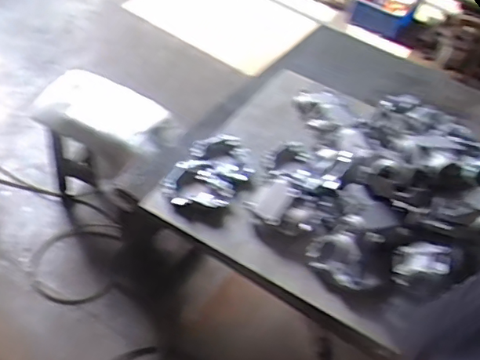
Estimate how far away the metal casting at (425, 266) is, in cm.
109.0
